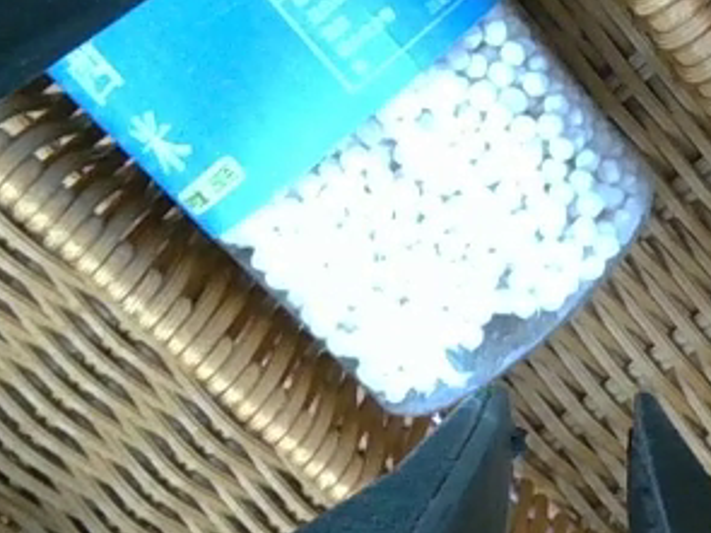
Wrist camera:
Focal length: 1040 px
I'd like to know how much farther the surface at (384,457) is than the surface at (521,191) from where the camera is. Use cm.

2.9 centimetres

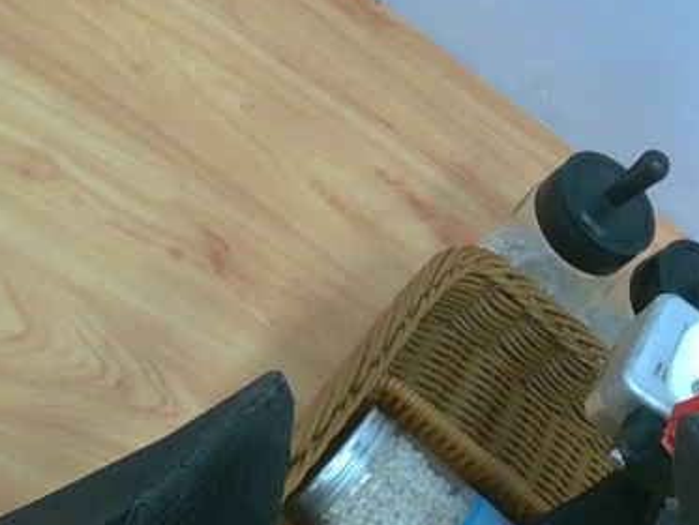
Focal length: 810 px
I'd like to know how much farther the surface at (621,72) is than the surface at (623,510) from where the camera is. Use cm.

22.2 centimetres

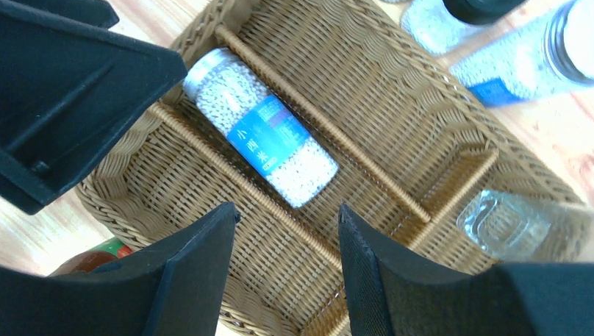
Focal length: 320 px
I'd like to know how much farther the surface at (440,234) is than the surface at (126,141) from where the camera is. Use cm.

5.4 centimetres

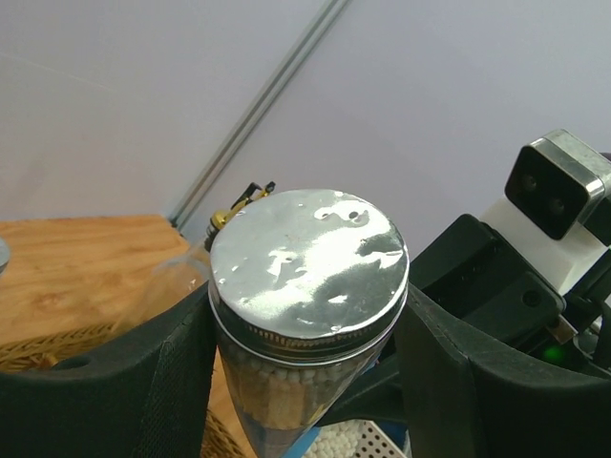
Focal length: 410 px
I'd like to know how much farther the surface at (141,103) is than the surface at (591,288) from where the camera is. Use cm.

37.1 centimetres

